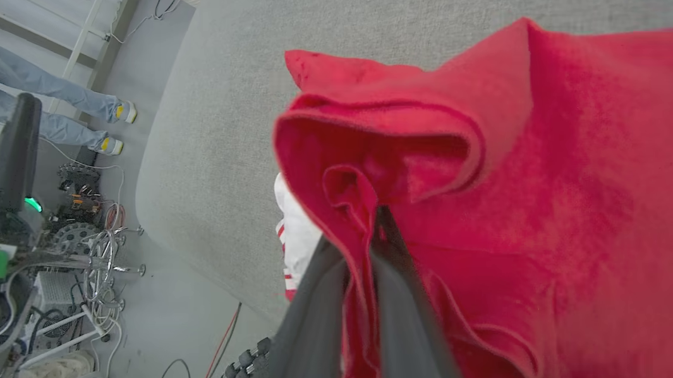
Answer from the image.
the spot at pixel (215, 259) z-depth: 33.8 cm
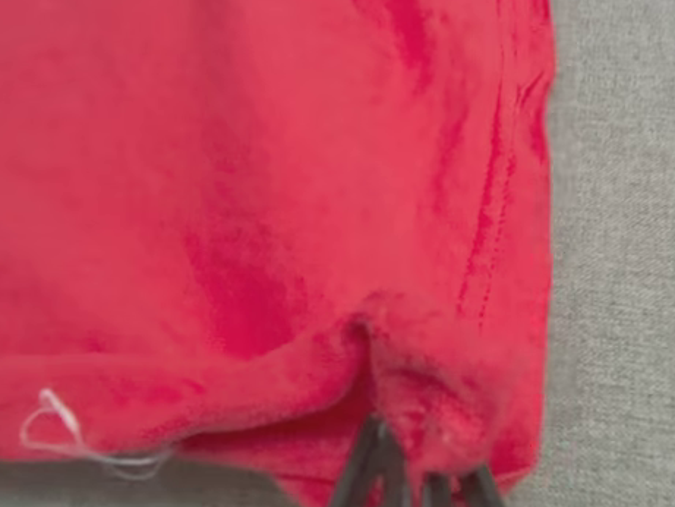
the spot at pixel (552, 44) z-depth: 20.0 cm
